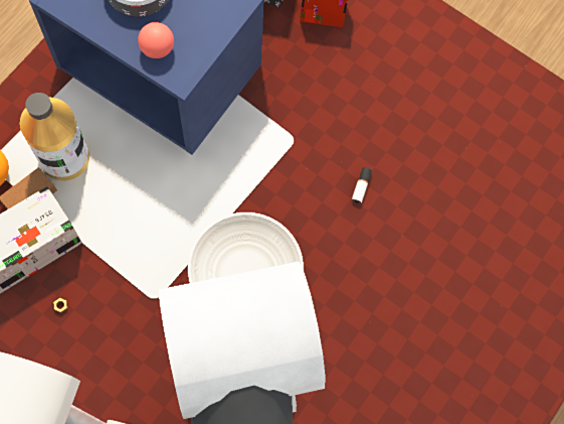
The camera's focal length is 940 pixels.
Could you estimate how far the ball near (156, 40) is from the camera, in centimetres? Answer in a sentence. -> From where the picture was taken, the ball near (156, 40) is about 112 centimetres away.
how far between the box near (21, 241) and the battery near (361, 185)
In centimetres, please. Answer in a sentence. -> The segment joining the box near (21, 241) and the battery near (361, 185) has a length of 46 centimetres.
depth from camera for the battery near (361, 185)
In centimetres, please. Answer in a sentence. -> The range from the camera to the battery near (361, 185) is 130 centimetres.
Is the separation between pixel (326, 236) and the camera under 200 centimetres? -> Yep.
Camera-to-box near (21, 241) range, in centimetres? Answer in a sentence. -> From the viewpoint of this photo, the box near (21, 241) is 119 centimetres away.
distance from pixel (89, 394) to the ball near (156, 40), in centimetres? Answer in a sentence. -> The ball near (156, 40) lies at a distance from pixel (89, 394) of about 46 centimetres.
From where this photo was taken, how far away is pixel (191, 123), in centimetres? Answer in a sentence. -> Seen from the camera, pixel (191, 123) lies at a depth of 122 centimetres.
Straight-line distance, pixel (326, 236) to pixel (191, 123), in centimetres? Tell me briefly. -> The distance of pixel (326, 236) from pixel (191, 123) is about 24 centimetres.
